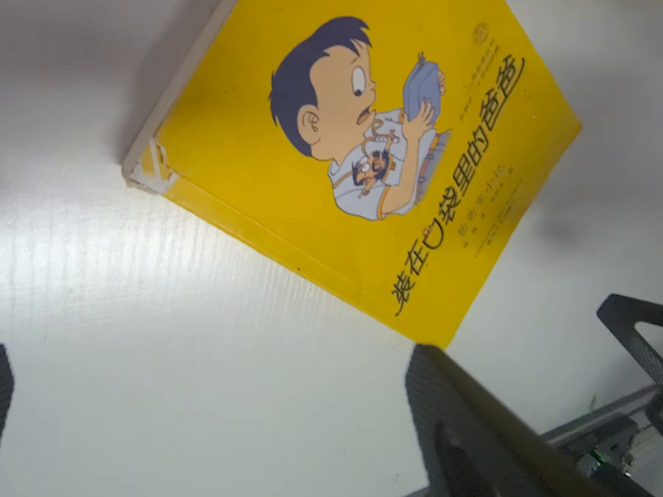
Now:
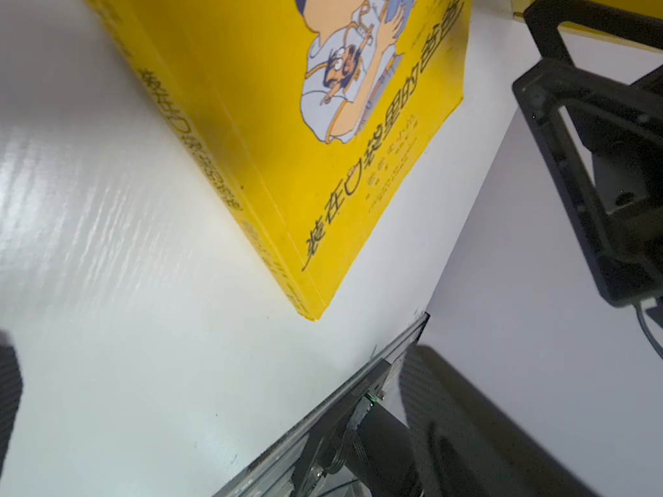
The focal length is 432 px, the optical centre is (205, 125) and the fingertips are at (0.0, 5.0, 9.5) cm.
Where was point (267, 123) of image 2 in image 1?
[307, 226]
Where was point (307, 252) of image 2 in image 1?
[396, 301]
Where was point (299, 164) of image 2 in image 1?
[356, 242]
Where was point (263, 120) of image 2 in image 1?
[303, 226]
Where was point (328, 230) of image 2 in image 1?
[418, 280]
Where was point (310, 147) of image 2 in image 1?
[363, 228]
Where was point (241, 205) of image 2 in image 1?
[310, 280]
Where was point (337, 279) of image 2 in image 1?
[458, 315]
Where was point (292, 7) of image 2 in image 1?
[300, 155]
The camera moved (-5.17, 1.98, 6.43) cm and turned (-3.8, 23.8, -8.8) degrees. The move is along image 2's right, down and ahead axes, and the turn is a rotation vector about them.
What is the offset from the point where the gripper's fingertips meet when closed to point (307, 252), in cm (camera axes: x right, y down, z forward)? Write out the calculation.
Same point in image 1: (396, 301)
Lens distortion: small
Without the rotation = (396, 301) rotated by (3.8, -23.8, 8.8) degrees = (180, 268)
Shift in x = 180 - 307 = -127 px
Pixels from centre = 180 - 205 = -25 px
Depth = (focal length * move right - pixels from centre * move ahead) / shift = (432 * (-5.17) - (-25) * 6.43) / (-127) = (-2233.44 - (-160.75)) / (-127) = -2072.69 / (-127) = 16.3 cm
Right of the camera ≈ 3.8 cm
Down from the camera ≈ 4.5 cm
From the fingertips = (right, down, depth) - fingertips = (3.8, 4.5, 16.3) - (0.0, 5.0, 9.5) = (3.8, -0.5, 6.8) cm
Between the fingers? no
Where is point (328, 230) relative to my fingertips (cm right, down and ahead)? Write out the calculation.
Same point in image 1: (418, 280)
Lens distortion: small
Without the rotation = (418, 280) rotated by (3.8, -23.8, 8.8) degrees = (201, 250)
Shift in x = 201 - 328 = -127 px
Pixels from centre = 201 - 205 = -4 px
Depth = (focal length * move right - pixels from centre * move ahead) / shift = (432 * (-5.17) - (-4) * 6.43) / (-127) = (-2233.44 - (-25.72)) / (-127) = -2207.72 / (-127) = 17.4 cm
Right of the camera ≈ 4.9 cm
Down from the camera ≈ 4.0 cm
From the fingertips = (right, down, depth) - fingertips = (4.9, 4.0, 17.4) - (0.0, 5.0, 9.5) = (4.9, -1.0, 7.9) cm
Between the fingers? no
